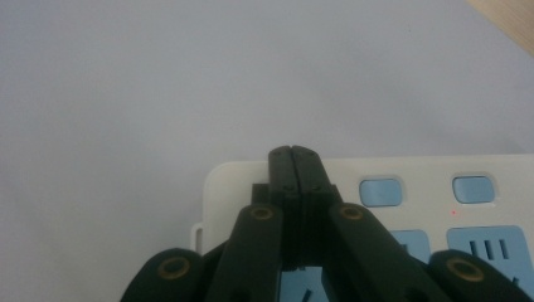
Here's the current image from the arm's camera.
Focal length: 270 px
Operator: distance from camera to the power strip at pixel [404, 214] in cm? No need to be exact. Answer in JSON.
Robot: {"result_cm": 11}
Operator: From end to end, how long is the switch at pixel [380, 191] in cm? No need to be exact. Answer in JSON.
Robot: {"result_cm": 2}
Operator: What's the switch at pixel [380, 191]'s width in cm? No need to be exact. Answer in JSON.
Robot: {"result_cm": 1}
